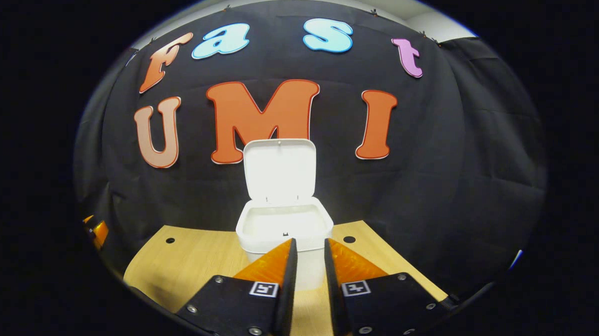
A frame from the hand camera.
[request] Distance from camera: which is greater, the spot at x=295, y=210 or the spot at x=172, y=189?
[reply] spot at x=172, y=189
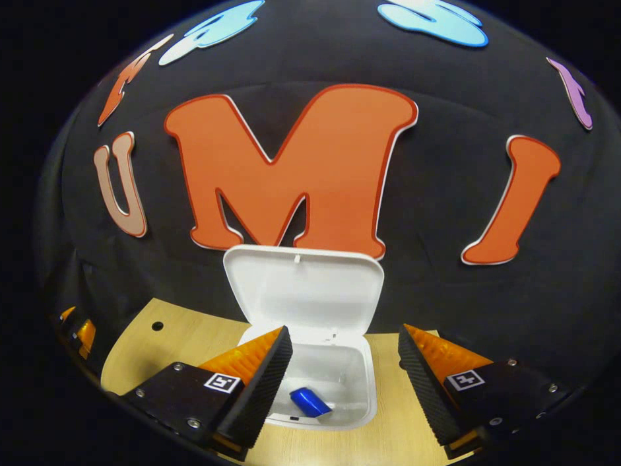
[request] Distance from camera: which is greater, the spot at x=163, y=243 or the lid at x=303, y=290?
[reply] spot at x=163, y=243
